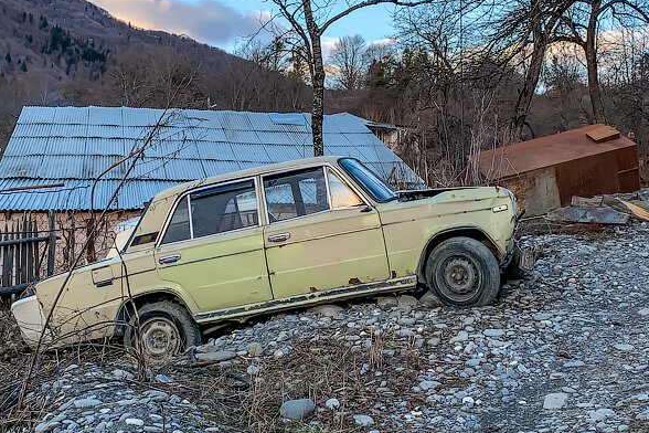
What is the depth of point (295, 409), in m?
4.59
